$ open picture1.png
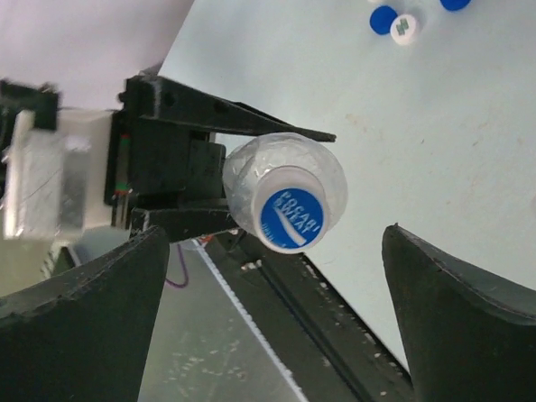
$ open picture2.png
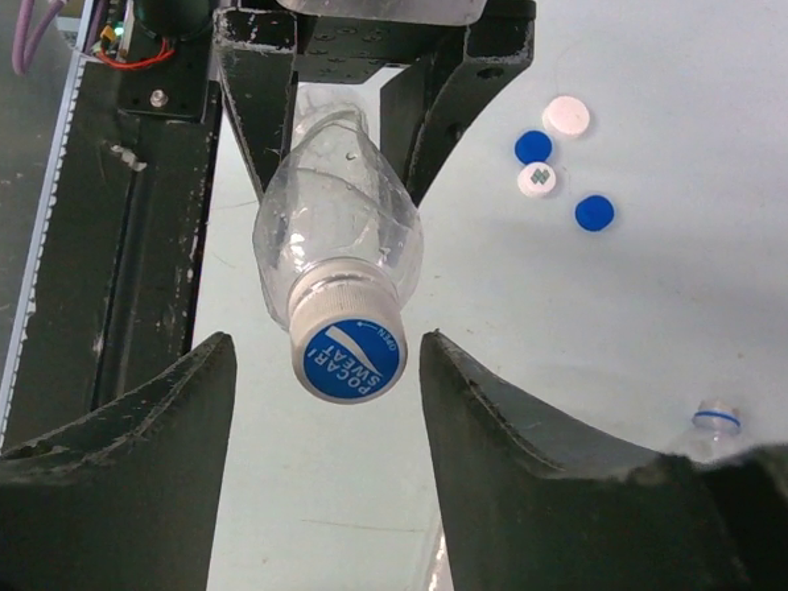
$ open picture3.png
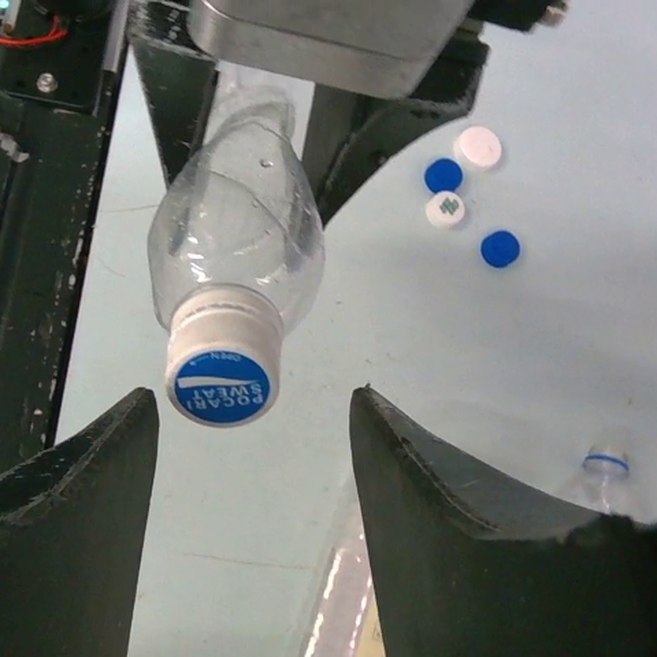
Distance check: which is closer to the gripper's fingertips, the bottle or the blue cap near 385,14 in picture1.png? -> The bottle.
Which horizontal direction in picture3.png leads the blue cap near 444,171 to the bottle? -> Left.
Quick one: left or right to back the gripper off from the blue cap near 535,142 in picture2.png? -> Left.
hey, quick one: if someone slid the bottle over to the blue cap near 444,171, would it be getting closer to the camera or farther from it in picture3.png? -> Farther.
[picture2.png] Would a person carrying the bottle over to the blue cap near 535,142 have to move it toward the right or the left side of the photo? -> Right.
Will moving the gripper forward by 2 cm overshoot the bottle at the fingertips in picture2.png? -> No.
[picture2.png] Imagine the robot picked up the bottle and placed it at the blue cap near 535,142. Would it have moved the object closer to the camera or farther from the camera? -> Farther.
